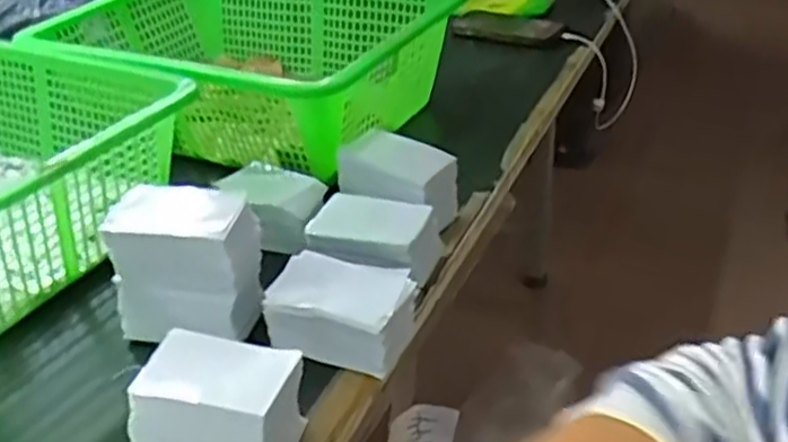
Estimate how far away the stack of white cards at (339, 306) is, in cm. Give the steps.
Opposite edges: (262, 301), (414, 331)
True size: about 10.7 cm
Apparent size = sqrt((414 - 262)^2 + (331 - 301)^2) = 155 px
Focal length: about 790 px
Depth = focal length * true size / apparent size = 790 * 10.7 / 155 = 54.5 cm
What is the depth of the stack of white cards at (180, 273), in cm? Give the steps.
Opposite edges: (99, 231), (260, 231)
True size: about 11.4 cm
Apparent size = 260 - 99 = 161 px
Depth = focal length * true size / apparent size = 790 * 11.4 / 161 = 55.9 cm
